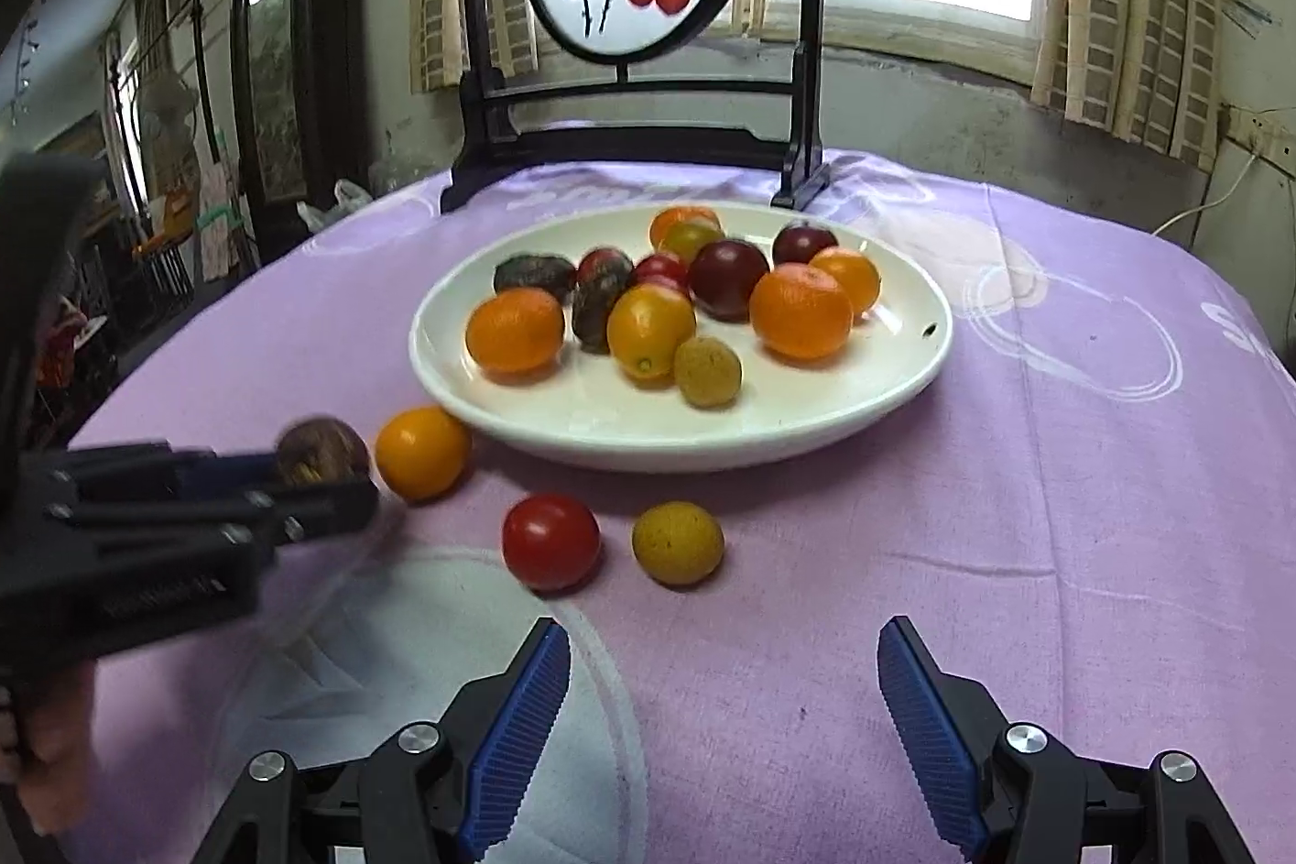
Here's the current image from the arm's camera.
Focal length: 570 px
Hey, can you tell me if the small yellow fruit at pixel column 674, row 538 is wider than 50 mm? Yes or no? No.
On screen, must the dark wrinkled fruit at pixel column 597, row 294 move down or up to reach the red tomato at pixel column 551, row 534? Down.
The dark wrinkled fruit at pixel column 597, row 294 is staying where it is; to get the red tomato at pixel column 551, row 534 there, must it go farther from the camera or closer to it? Farther.
